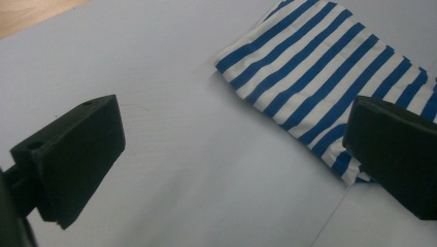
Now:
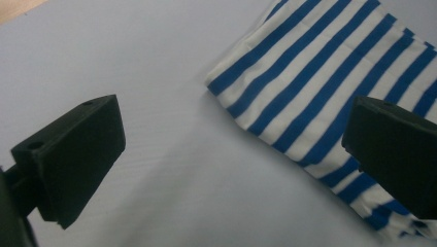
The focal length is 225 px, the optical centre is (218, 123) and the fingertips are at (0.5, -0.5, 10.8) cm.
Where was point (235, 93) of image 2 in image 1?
[237, 71]
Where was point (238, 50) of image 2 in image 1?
[240, 42]
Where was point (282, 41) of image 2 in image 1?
[276, 38]
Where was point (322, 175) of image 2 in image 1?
[300, 135]
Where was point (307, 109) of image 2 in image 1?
[292, 87]
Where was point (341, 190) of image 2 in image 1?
[314, 145]
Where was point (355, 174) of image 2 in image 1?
[326, 131]
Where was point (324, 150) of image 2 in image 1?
[302, 115]
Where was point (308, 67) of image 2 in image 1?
[295, 58]
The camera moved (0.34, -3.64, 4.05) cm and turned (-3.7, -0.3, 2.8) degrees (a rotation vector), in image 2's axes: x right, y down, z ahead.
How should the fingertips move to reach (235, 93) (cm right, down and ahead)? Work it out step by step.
In image 1: (237, 71)
Lens distortion: small
With the camera's turn undone = (237, 71) rotated by (3.7, 0.3, -2.8) degrees = (236, 55)
Disparity in y = 55 - 93 = -38 px
Pixels from centre = 55 - 123 = -68 px
Depth = (focal length * move down - pixels from centre * move ahead) / disparity = (225 * (-3.64) - (-68) * 4.05) / (-38) = (-819 - (-275.4)) / (-38) = -543.6 / (-38) = 14.3 cm
Right of the camera = (x - centre x) * depth / focal length = (235 - 218) * 14.3 / 225 = 1.1 cm
Down from the camera = (y - centre y) * depth / focal length = (93 - 123) * 14.3 / 225 = -1.9 cm
Offset = (right, down, depth) - fingertips = (1.1, -1.9, 14.3) - (0.5, -0.5, 10.8) = (0.6, -1.4, 3.5) cm
Would the fingertips close on that exact spot? no
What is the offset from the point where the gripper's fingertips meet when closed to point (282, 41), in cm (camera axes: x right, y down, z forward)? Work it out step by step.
In image 1: (276, 38)
Lens distortion: small
With the camera's turn undone = (276, 38) rotated by (3.7, 0.3, -2.8) degrees = (274, 18)
Disparity in y = 18 - 41 = -23 px
Pixels from centre = 18 - 123 = -105 px
Depth = (focal length * move down - pixels from centre * move ahead) / disparity = (225 * (-3.64) - (-105) * 4.05) / (-23) = (-819 - (-425.25)) / (-23) = -393.75 / (-23) = 17.1 cm
Right of the camera = (x - centre x) * depth / focal length = (282 - 218) * 17.1 / 225 = 4.9 cm
Down from the camera = (y - centre y) * depth / focal length = (41 - 123) * 17.1 / 225 = -6.2 cm
Offset = (right, down, depth) - fingertips = (4.9, -6.2, 17.1) - (0.5, -0.5, 10.8) = (4.4, -5.7, 6.3) cm
Would the fingertips close on that exact spot? no
